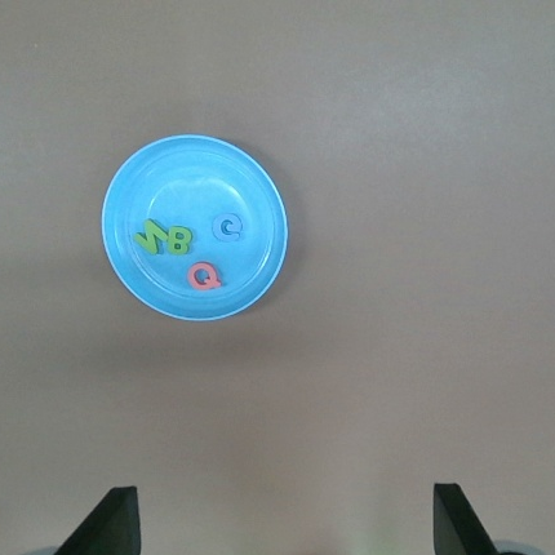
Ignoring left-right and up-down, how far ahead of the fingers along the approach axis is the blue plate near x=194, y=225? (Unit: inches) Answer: 15.9 inches.
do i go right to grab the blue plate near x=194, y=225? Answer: No.
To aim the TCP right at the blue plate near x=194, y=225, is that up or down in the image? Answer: Up.
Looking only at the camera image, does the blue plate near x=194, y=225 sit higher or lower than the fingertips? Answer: Higher.
